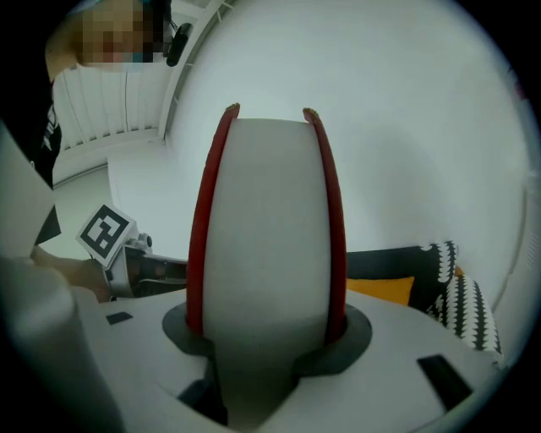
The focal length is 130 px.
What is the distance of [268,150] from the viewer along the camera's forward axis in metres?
0.08

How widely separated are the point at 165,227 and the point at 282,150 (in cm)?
196.6

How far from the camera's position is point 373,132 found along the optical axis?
305mm

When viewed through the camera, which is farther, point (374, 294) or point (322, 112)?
point (322, 112)

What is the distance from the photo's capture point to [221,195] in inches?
2.71

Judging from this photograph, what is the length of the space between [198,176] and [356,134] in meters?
1.35

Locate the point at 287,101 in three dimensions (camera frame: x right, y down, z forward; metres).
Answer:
(0.080, -0.498, 0.443)

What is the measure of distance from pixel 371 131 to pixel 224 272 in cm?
53.2

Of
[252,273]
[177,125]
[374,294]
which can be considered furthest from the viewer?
[177,125]

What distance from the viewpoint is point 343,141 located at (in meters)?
0.38

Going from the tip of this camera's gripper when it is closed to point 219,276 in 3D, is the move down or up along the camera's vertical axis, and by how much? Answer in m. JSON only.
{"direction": "up", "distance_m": 0.022}

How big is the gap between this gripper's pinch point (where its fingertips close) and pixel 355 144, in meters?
0.50

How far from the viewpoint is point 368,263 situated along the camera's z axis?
15.97 inches

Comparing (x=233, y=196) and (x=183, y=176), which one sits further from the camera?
(x=183, y=176)

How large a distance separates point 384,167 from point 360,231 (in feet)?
0.81

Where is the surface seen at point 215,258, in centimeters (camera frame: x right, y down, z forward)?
(-2.8, 2.2, 6.2)

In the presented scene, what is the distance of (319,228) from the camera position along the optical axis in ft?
0.22

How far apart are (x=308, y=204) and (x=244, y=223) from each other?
0.124 feet

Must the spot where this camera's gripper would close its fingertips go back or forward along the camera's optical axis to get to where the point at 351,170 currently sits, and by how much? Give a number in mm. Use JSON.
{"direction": "forward", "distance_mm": 292}

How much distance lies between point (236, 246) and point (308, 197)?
49mm

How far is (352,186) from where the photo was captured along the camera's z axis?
1.355 feet

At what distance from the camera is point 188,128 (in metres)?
1.07

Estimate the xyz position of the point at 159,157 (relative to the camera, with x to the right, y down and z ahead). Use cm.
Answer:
(-172.0, -91.9, 152.6)

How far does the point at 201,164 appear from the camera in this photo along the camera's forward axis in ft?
3.51

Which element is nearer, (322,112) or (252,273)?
(252,273)

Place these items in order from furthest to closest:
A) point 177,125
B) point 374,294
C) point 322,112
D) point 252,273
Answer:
point 177,125, point 322,112, point 374,294, point 252,273

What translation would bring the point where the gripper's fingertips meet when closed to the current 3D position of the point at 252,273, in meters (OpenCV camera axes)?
(-0.002, -0.024, -0.045)
